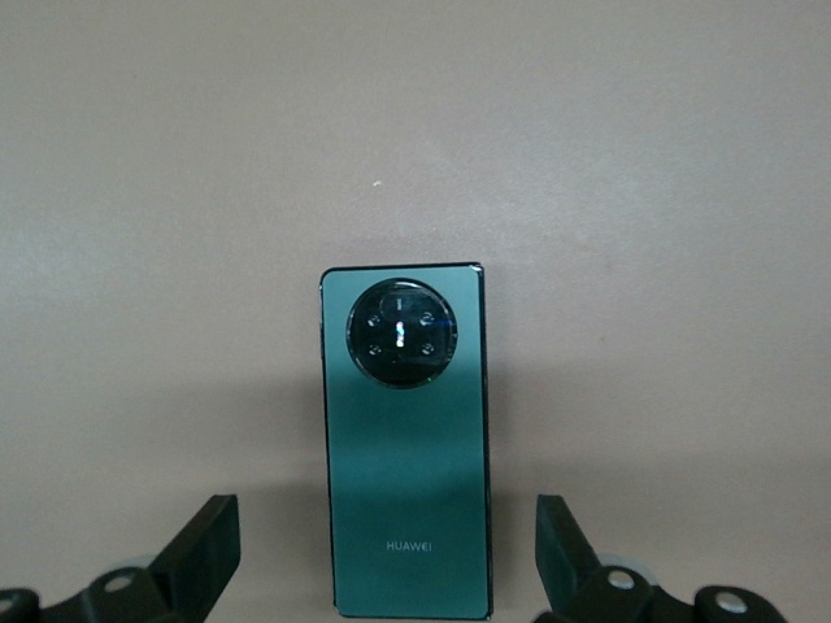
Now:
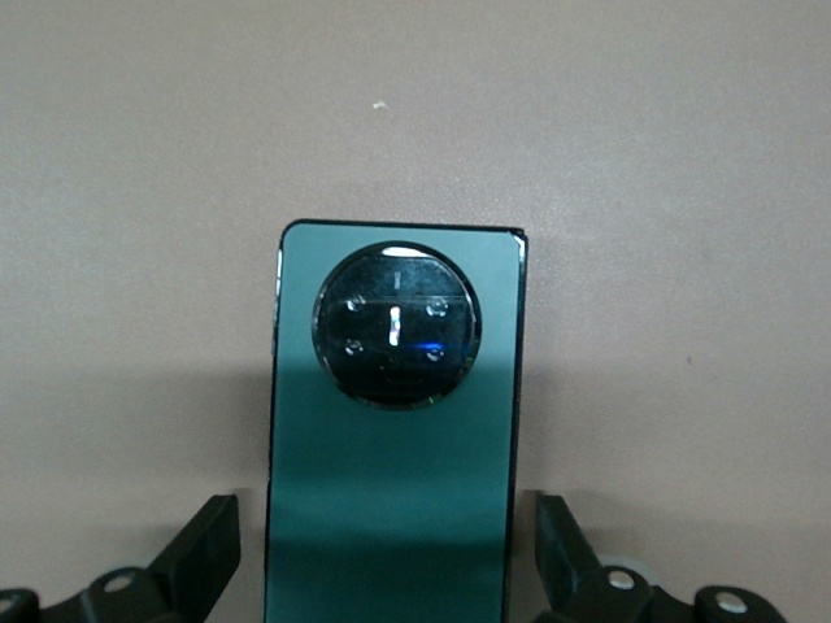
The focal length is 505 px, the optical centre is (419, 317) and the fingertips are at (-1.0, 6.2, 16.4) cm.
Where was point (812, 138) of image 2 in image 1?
[675, 179]
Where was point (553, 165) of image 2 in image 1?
[499, 214]
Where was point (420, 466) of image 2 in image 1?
[424, 425]
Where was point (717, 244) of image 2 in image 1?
[616, 259]
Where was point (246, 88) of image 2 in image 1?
[284, 178]
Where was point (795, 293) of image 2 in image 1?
[672, 288]
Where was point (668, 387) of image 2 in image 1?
[589, 359]
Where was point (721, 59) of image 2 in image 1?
[608, 130]
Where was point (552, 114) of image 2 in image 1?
[495, 178]
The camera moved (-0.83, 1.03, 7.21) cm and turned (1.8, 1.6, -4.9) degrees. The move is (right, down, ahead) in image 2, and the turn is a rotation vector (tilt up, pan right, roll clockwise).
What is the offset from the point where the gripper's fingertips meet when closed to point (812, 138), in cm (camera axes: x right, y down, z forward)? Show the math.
In image 1: (675, 179)
Lens distortion: small
Corrected for the turn = (675, 179) rotated by (-1.8, -1.6, 4.9) degrees = (666, 219)
Parallax in x = 666 − 812 = -146 px
Pixels from centre = 666 − 419 = 247 px
Depth = (focal length × move right − pixels from centre × move ahead) ÷ parallax = (505 × (-0.83) − 247 × 7.21) ÷ (-146) = (-419.15 − 1780.87) ÷ (-146) = -2200.02 ÷ (-146) = 15.1 cm
Right of the camera ≈ 11.9 cm
Down from the camera ≈ -5.4 cm
Offset = (right, down, depth) − fingertips = (11.9, -5.4, 15.1) − (-1.0, 6.2, 16.4) = (12.9, -11.6, -1.3) cm
Between the fingers? no
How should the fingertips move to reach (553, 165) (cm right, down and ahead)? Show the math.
In image 1: (499, 214)
Lens distortion: small
Corrected for the turn = (499, 214) rotated by (-1.8, -1.6, 4.9) degrees = (492, 237)
Parallax in y = 237 − 165 = 72 px
Pixels from centre = 237 − 317 = -80 px
Depth = (focal length × move down − pixels from centre × move ahead) ÷ parallax = (505 × 1.03 − (-80) × 7.21) ÷ 72 = (520.15 − (-576.8)) ÷ 72 = 1096.95 ÷ 72 = 15.2 cm
Right of the camera = (x − centre x) × depth ÷ focal length = (553 − 419) × 15.2 ÷ 505 = 4.0 cm
Down from the camera = (y − centre y) × depth ÷ focal length = (165 − 317) × 15.2 ÷ 505 = -4.6 cm
Offset = (right, down, depth) − fingertips = (4.0, -4.6, 15.2) − (-1.0, 6.2, 16.4) = (5.0, -10.8, -1.2) cm
Between the fingers? no
